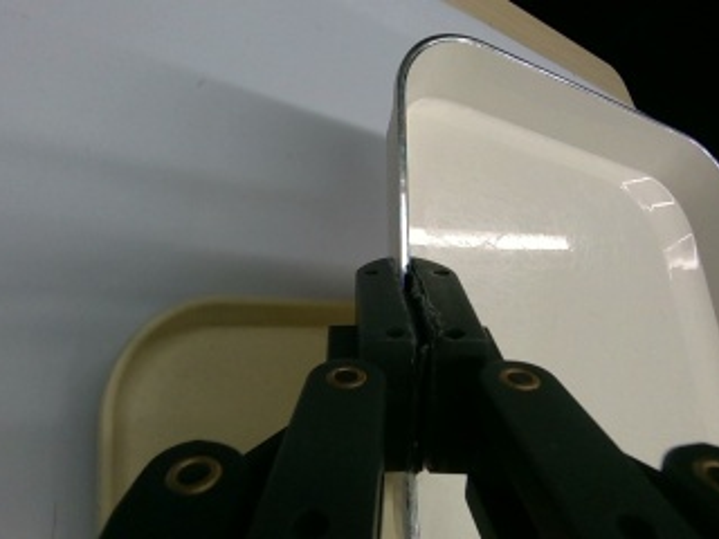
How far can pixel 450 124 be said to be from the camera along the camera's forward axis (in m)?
0.161

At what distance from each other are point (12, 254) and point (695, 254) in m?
0.242

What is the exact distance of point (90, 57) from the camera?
0.182 metres

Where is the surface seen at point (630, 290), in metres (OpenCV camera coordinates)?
(0.094, 0.007, 0.169)

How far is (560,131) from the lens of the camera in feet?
0.582

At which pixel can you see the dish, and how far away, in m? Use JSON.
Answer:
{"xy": [580, 279], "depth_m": 0.159}

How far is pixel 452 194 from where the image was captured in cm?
14.6

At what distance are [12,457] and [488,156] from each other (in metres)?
0.165

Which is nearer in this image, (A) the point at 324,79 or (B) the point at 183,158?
(B) the point at 183,158

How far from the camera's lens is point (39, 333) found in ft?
0.463

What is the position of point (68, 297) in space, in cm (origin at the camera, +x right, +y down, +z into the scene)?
(-8.9, 0.9, 14.9)

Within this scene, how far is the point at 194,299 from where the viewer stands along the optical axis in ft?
0.507

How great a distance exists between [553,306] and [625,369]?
34mm

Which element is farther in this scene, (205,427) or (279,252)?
(279,252)

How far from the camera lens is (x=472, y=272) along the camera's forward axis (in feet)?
0.447

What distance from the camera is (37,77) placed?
167 mm

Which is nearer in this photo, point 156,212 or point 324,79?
point 156,212

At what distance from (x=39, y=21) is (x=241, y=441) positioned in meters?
0.166
